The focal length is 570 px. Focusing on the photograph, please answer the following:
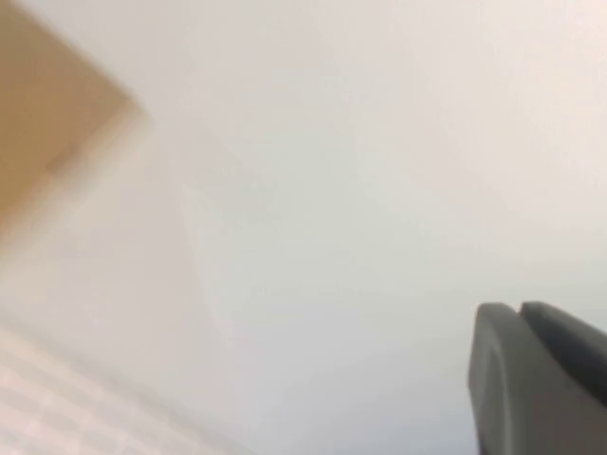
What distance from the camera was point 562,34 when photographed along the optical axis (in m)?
0.465

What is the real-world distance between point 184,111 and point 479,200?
0.932 ft

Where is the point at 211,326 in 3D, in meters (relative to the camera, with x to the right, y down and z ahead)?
(-0.091, 0.100, 0.617)

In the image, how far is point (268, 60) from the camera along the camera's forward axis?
0.472 meters

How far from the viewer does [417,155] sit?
0.518 meters

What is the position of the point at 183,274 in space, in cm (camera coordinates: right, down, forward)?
(-11.3, 4.1, 57.8)

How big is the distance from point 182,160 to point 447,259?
0.279 metres

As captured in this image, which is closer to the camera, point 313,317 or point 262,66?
point 262,66

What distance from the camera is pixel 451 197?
54.2 cm

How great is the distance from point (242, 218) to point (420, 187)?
17.0 cm

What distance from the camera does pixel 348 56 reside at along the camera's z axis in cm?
47.2

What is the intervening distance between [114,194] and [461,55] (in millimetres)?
328

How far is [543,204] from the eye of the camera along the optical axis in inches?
21.64

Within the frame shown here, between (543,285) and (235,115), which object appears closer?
(235,115)

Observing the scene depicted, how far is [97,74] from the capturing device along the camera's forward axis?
471mm

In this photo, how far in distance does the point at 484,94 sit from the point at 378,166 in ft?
0.350

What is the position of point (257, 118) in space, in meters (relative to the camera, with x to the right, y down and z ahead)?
(-0.033, -0.101, 0.497)

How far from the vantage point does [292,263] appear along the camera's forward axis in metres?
0.577

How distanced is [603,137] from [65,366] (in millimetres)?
576

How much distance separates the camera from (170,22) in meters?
0.458
